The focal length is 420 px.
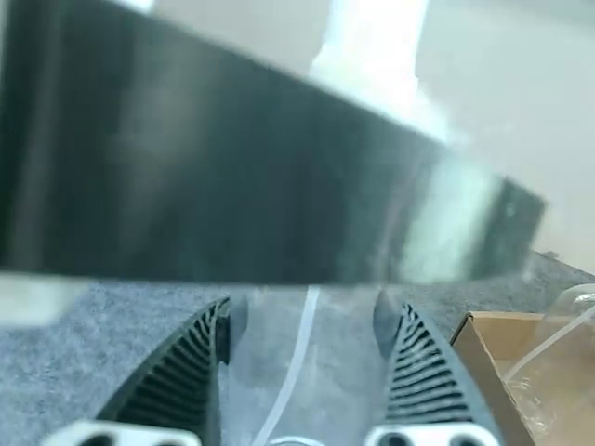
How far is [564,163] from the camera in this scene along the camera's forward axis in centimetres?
39.4

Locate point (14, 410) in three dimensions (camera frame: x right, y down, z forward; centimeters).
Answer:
(-14.5, 9.2, 20.6)

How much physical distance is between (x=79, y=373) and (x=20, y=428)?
0.036 meters

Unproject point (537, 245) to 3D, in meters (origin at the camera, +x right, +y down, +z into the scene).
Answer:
(0.236, 0.023, 0.434)

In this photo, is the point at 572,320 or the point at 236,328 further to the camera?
the point at 572,320

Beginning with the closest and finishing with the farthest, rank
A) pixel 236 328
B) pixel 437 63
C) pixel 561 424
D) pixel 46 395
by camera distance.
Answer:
pixel 236 328 → pixel 46 395 → pixel 561 424 → pixel 437 63

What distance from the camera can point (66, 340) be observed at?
24.4cm

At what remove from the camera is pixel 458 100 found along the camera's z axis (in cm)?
42.2

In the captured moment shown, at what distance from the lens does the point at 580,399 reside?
0.910ft

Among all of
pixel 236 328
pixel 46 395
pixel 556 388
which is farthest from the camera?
pixel 556 388

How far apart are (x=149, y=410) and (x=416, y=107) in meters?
0.426

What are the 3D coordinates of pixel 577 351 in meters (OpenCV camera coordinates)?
(0.141, 0.067, 0.220)

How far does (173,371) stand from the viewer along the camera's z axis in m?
0.088

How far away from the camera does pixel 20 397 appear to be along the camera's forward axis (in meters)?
0.212

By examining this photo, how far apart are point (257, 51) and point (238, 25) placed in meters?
0.039

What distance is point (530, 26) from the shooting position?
368 millimetres

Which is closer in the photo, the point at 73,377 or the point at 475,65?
the point at 73,377

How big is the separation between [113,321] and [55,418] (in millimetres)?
66

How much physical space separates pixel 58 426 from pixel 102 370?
0.035 meters

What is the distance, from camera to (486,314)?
26.6cm

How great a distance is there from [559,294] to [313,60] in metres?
0.351

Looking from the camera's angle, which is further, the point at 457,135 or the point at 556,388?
the point at 457,135

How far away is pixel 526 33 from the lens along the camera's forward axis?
37.1 centimetres
